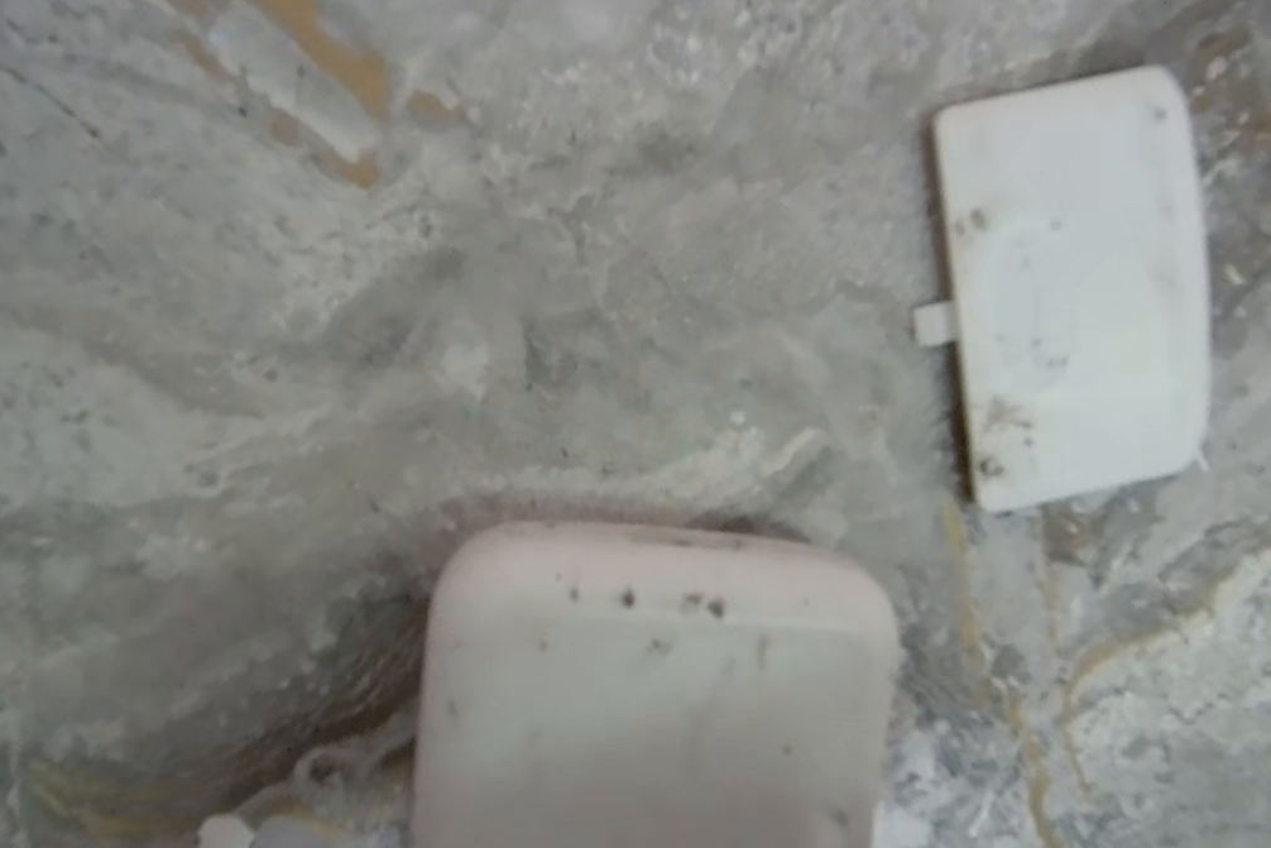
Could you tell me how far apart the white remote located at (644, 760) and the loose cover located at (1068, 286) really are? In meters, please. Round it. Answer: 0.07 meters
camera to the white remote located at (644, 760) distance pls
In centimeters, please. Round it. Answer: 9 centimeters
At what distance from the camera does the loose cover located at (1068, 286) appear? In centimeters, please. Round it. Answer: 11 centimeters
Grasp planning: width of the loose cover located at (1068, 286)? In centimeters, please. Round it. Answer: 4 centimeters
